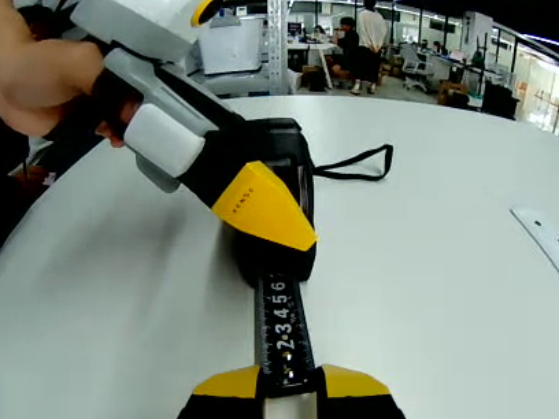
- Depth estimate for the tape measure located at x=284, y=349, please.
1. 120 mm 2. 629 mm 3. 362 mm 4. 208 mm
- 1. 120 mm
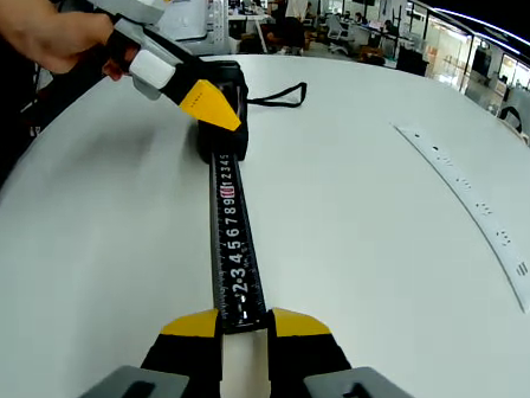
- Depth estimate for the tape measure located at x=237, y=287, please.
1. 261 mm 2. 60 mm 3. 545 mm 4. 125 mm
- 4. 125 mm
